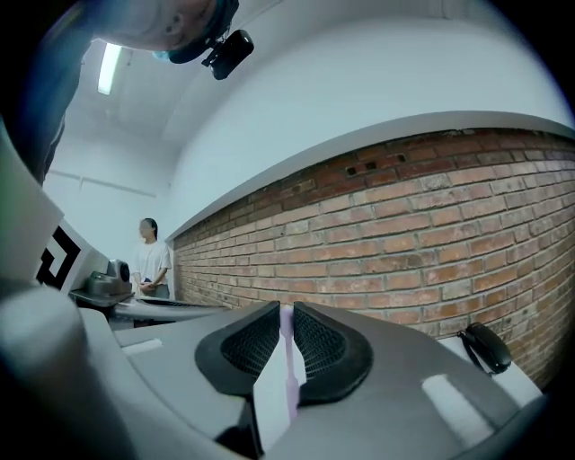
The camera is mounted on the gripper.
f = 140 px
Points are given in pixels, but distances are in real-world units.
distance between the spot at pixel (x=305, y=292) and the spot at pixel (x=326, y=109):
68.8 cm
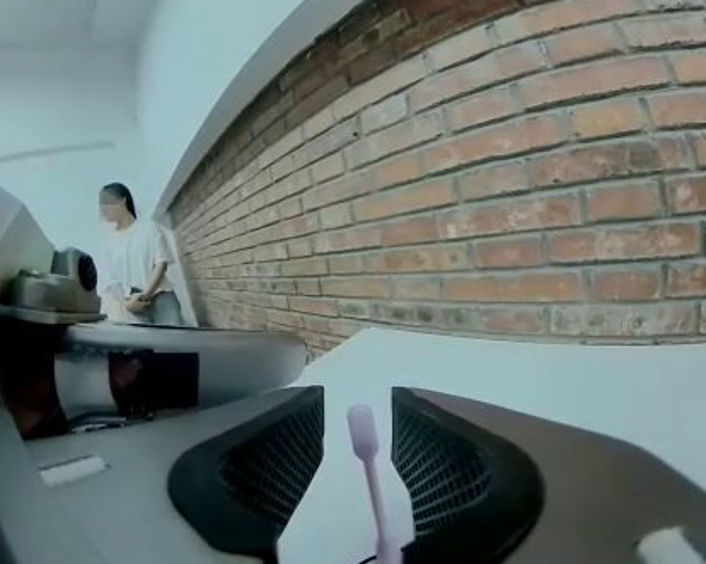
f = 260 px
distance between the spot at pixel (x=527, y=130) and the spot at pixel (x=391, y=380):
43.2 cm
